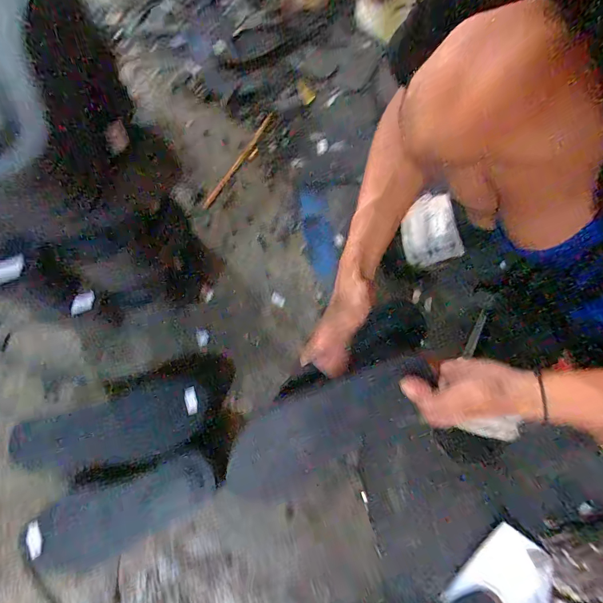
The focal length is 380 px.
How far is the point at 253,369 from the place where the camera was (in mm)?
595

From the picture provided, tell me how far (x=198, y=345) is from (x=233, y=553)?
0.292 m

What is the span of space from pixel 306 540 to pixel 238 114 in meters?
0.735

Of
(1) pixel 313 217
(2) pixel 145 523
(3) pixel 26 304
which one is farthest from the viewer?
(1) pixel 313 217

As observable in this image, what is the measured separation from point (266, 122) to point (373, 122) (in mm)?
210

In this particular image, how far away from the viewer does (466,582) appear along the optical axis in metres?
0.472

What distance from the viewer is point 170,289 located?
24.17 inches

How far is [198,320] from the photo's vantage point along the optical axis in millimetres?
609

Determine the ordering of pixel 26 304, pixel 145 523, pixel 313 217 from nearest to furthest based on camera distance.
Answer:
1. pixel 145 523
2. pixel 26 304
3. pixel 313 217

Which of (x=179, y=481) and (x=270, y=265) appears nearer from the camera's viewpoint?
(x=179, y=481)

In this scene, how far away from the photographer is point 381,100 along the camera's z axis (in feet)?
2.356

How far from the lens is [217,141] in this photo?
0.707 meters

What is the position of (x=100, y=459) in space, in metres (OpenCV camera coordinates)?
(-0.267, 0.210, 0.502)

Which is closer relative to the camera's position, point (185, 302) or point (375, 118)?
point (185, 302)

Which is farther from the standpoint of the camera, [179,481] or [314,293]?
[314,293]

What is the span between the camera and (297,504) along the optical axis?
0.533 m

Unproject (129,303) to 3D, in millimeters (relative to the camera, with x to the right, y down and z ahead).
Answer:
(-266, 3, 585)

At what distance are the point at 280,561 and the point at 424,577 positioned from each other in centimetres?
18.8

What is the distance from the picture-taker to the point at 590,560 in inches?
17.65

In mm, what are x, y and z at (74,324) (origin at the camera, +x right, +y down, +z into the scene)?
(-340, 34, 564)

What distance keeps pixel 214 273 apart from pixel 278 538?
0.405 meters

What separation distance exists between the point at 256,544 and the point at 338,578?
0.116m

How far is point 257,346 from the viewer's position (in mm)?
608
